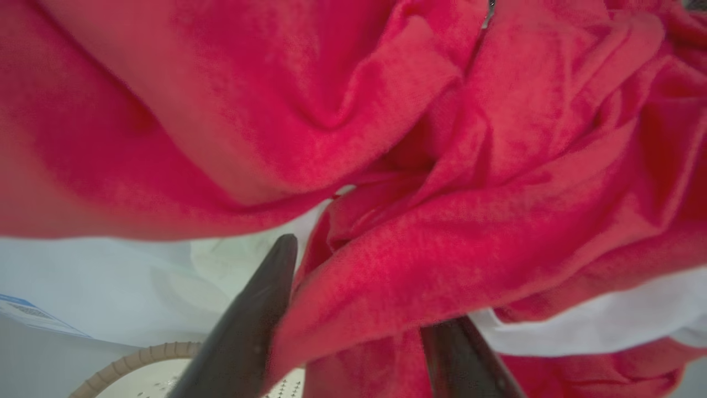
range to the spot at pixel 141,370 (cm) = 17.3
